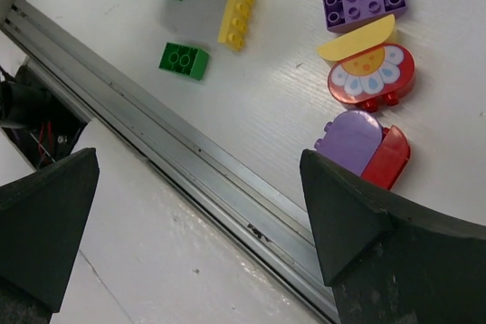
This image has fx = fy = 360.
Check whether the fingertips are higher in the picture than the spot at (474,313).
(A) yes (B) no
A
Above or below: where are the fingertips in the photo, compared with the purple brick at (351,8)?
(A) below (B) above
A
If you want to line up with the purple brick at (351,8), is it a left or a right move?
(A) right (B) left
A
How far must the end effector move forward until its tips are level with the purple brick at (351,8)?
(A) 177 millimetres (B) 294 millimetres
A
